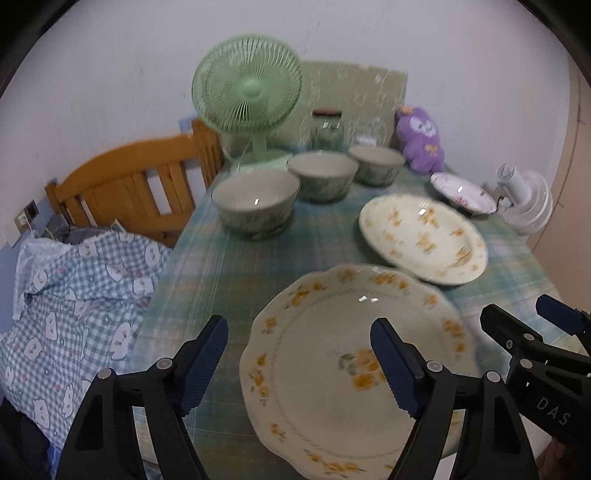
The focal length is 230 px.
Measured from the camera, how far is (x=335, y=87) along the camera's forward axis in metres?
0.49

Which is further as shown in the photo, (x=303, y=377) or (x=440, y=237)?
(x=440, y=237)

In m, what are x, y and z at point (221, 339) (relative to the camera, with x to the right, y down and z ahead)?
(-0.036, 0.039, 0.099)

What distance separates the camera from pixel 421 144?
1.591 ft

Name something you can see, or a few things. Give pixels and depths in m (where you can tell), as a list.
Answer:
- glass jar [327, 129]
- green fan [248, 85]: 0.302 m
- purple plush toy [421, 139]: 0.482 m

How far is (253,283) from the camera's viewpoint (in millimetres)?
270

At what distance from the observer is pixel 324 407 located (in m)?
0.16

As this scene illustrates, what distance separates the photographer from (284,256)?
0.30 m

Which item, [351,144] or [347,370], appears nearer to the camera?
[347,370]

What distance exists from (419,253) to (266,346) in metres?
0.24

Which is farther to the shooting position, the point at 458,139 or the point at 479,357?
the point at 458,139

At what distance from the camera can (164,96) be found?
1.504ft

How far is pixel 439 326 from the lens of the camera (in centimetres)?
19.1

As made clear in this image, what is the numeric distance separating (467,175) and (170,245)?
121.1cm

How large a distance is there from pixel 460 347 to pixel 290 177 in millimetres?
306

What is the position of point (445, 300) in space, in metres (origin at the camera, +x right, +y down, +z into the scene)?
(0.153, 0.045, 0.197)

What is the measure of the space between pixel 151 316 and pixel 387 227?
347 mm

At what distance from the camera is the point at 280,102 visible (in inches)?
13.78
